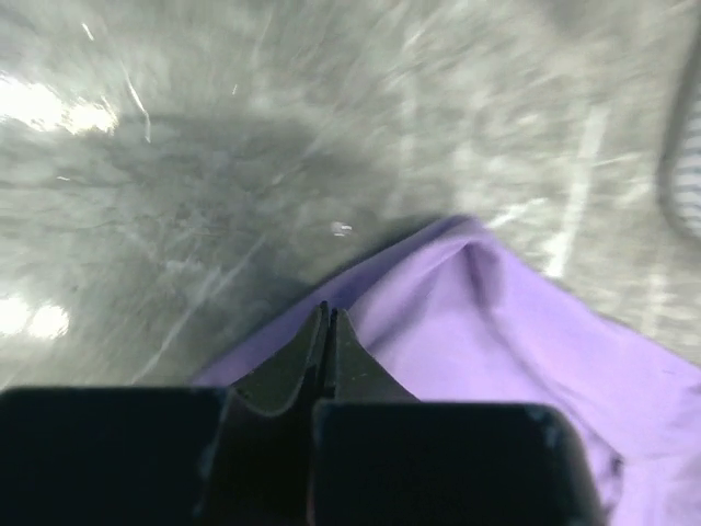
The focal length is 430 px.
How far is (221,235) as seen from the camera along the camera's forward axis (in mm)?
167

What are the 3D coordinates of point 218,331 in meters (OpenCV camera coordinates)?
(-0.054, 0.027, 0.176)

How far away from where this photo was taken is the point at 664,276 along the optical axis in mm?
310

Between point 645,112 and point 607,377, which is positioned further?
point 607,377

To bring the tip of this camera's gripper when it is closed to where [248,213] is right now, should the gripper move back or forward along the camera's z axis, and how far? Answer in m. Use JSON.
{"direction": "forward", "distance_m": 0.021}

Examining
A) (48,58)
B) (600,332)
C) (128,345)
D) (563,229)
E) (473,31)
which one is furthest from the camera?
(600,332)

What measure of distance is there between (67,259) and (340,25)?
0.134 metres

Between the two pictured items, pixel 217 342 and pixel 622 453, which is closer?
pixel 217 342

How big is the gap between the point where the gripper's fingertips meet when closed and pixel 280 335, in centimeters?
4.4

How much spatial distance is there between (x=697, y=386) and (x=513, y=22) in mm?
342

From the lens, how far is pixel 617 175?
0.261 metres

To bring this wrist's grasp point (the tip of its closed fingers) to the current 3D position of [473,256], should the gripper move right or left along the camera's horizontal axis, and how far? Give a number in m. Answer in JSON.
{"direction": "right", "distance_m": 0.069}

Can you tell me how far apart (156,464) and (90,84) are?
0.148 metres

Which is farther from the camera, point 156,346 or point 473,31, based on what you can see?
point 473,31

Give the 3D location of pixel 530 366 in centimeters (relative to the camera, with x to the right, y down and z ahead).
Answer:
(10.7, 5.9, 25.0)

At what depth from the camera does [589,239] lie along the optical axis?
0.867 ft

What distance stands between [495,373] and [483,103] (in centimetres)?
14.7

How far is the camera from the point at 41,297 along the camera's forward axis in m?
0.146

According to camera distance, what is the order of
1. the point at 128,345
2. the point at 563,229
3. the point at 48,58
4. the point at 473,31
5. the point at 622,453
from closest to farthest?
the point at 48,58
the point at 128,345
the point at 473,31
the point at 563,229
the point at 622,453

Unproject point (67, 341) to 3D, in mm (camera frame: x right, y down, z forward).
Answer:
(-101, 27, 153)

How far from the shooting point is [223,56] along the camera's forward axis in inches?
6.03

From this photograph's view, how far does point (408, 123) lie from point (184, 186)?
9.9 centimetres

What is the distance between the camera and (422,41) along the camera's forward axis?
0.185 metres

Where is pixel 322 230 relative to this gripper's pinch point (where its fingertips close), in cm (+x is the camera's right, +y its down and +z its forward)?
(-0.5, -3.3, 3.6)

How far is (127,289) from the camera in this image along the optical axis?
157mm

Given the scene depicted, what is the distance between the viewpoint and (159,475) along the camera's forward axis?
0.030m

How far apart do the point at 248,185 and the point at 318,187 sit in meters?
0.029
